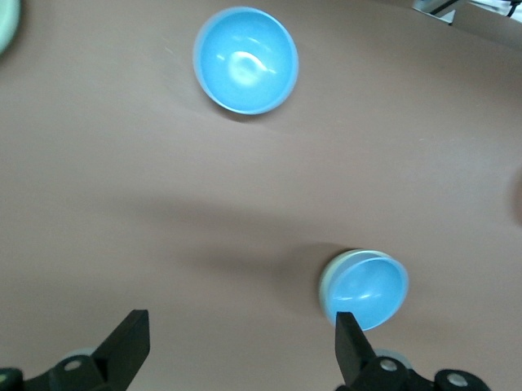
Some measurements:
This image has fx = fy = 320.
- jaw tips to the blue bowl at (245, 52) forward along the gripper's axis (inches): 12.4
